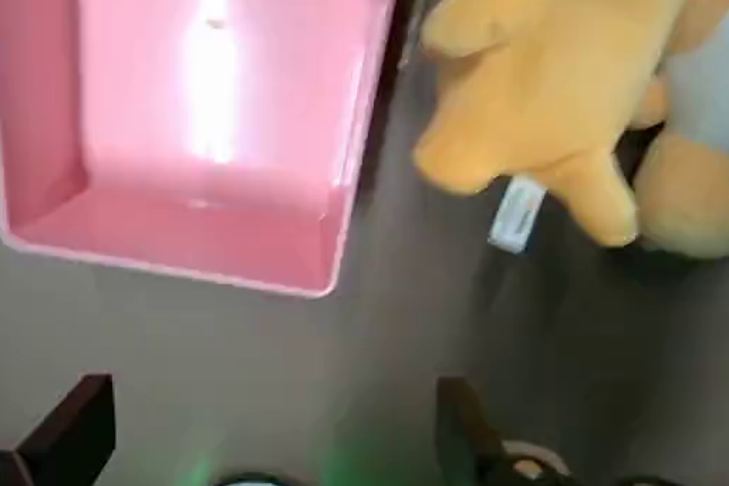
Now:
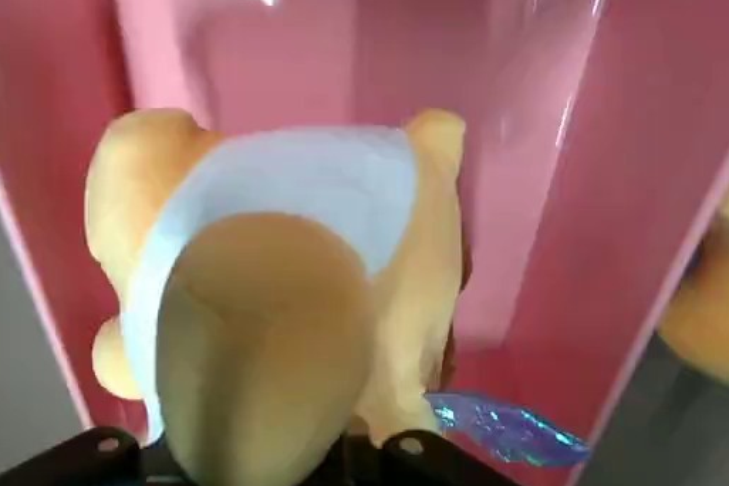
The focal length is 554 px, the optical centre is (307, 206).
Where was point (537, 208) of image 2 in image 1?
[344, 99]
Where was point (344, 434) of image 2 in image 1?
on the gripper
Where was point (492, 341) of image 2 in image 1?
[317, 217]
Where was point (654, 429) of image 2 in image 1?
[446, 323]
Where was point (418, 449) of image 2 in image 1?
on the gripper
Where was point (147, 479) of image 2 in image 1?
on the gripper
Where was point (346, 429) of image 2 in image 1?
on the gripper
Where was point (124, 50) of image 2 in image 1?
out of view
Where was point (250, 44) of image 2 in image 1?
out of view
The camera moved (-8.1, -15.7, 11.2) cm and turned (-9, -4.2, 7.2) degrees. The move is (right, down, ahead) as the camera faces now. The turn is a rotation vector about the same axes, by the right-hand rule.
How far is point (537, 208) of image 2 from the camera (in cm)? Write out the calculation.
Match in image 1: (344, 99)
Lens distortion: small
With the camera's turn undone = (344, 99) rotated by (9, 4.2, -7.2) degrees = (368, -3)
Shift in y = -3 - 208 = -211 px
Pixels from centre = -3 - 206 = -209 px
Depth = (focal length · move down - pixels from centre · move ahead) / shift = (554 · (-15.7) - (-209) · 11.2) / (-211) = (-8697.8 - (-2340.8)) / (-211) = -6357 / (-211) = 30.1 cm
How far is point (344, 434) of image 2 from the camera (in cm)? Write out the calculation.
Match in image 1: it moves with the camera, so can't triangulate
Depth ≈ 10.7 cm
